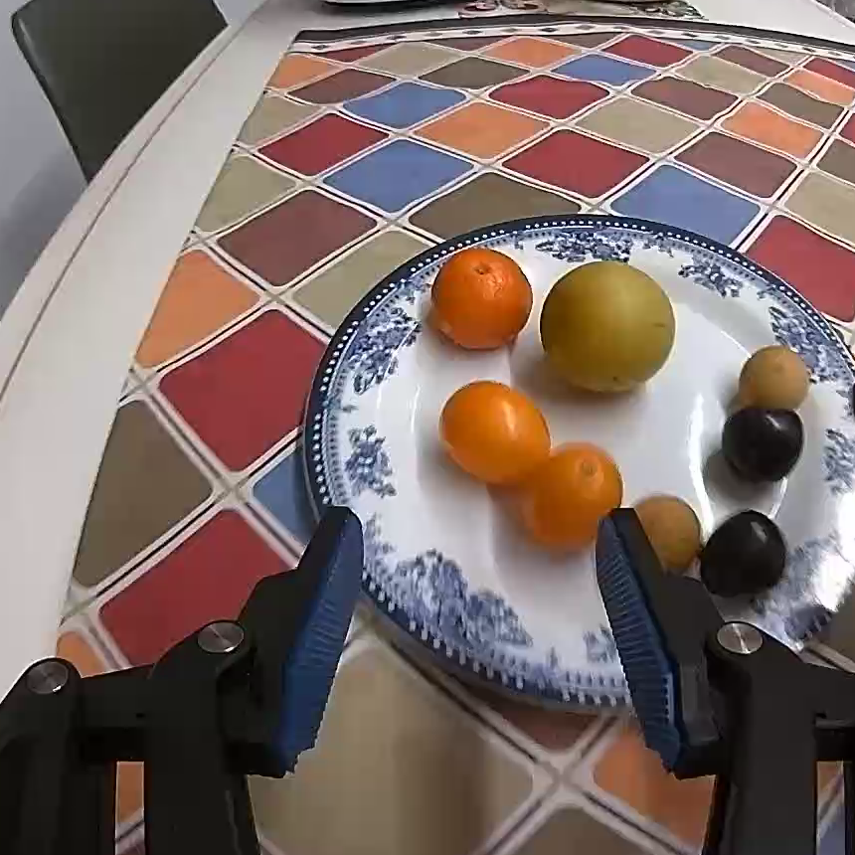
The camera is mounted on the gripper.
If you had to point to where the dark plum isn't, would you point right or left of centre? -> Left
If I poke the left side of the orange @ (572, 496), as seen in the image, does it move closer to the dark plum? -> Yes
